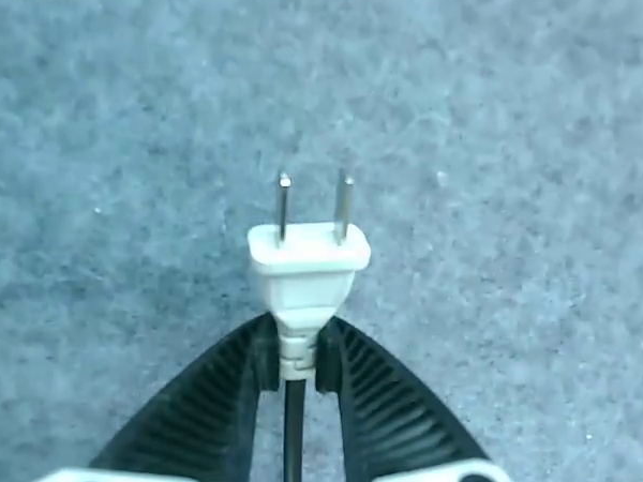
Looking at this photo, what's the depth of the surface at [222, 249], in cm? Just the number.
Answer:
13.9
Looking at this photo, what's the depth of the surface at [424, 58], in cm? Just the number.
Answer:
13.8
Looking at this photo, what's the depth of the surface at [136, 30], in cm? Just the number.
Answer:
13.2
